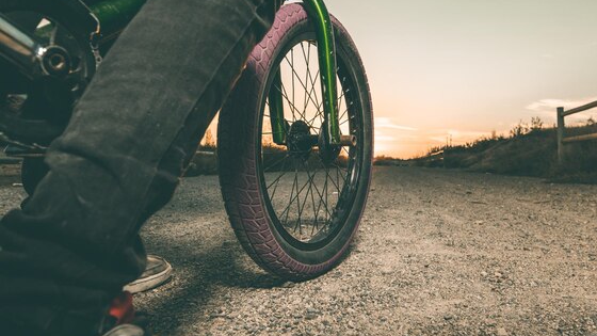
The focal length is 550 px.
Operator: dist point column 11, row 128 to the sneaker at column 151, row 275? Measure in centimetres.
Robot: about 40.5 centimetres
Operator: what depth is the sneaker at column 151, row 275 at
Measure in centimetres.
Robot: about 99.1 centimetres
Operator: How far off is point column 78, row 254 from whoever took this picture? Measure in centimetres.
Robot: about 52.1 centimetres
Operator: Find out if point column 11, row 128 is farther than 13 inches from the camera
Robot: yes
